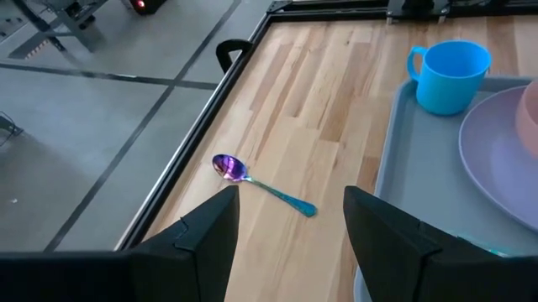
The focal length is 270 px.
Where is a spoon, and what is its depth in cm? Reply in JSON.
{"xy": [261, 186], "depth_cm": 46.7}
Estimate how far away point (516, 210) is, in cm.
33.3
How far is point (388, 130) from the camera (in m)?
0.45
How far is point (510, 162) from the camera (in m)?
0.38
